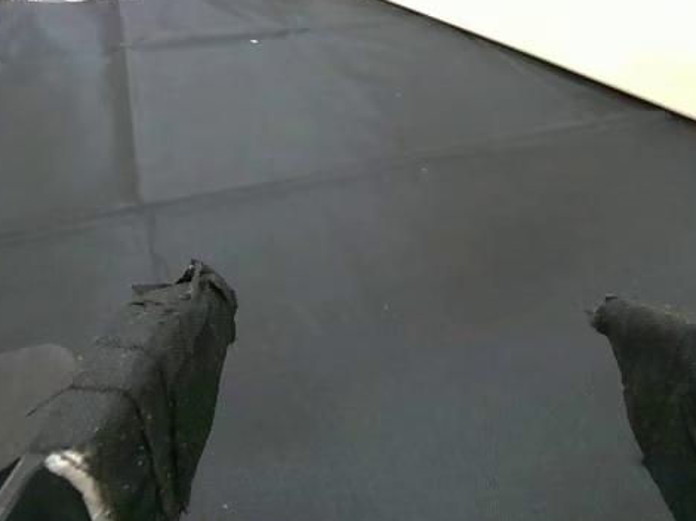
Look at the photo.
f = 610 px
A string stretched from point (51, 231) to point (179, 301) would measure 18.8 centimeters.
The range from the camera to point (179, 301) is 8.8 centimeters.
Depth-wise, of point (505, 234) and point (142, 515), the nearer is point (142, 515).
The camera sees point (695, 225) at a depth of 25.1 centimeters.
